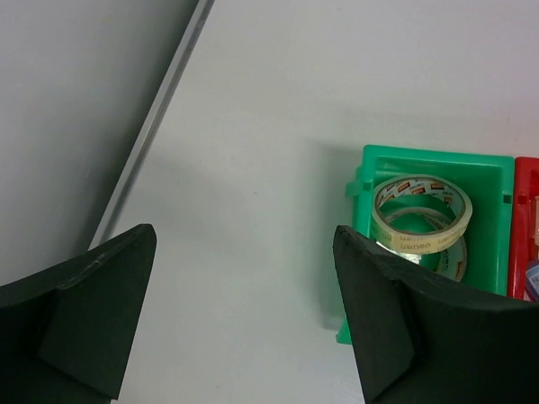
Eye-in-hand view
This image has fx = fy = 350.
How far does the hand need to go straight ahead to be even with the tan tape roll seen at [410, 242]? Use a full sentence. Looking down the gripper's axis, the fingertips are behind the tan tape roll seen at [410, 242] by 6.3 centimetres.
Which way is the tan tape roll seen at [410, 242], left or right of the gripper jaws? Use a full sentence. To line up with the tan tape roll seen at [410, 242], the gripper must shift right.
